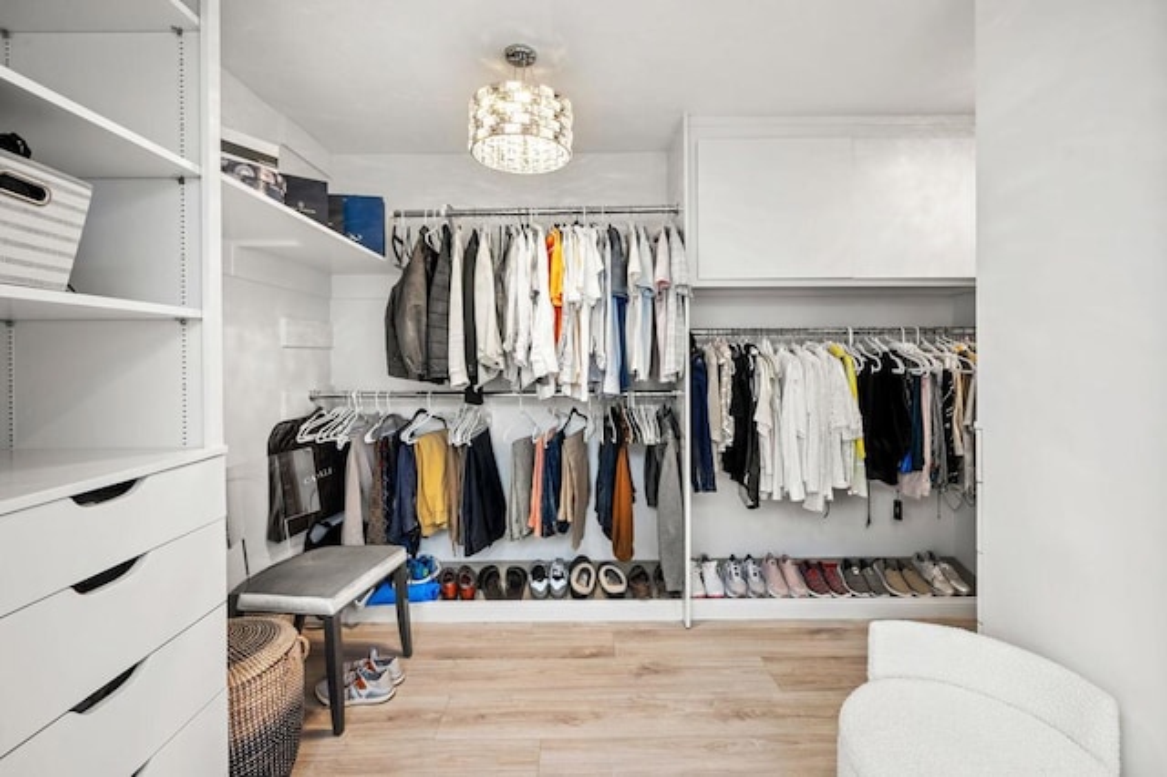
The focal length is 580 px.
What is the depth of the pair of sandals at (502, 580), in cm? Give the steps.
Opposite edges: (476, 582), (527, 582)
Real size ~ 26.2 cm
Size in pixels = 527 - 476 = 51 px
Distance from the camera = focal length * real size / size in pixels = 580 * 26.2 / 51 = 298.0 cm
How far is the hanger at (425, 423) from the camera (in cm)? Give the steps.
Opposite edges: (399, 438), (443, 417)
Real size ~ 25.6 cm
Size in pixels = sqrt((443 - 399)**2 + (438 - 417)**2) = 49 px
Distance from the camera = focal length * real size / size in pixels = 580 * 25.6 / 49 = 303.0 cm
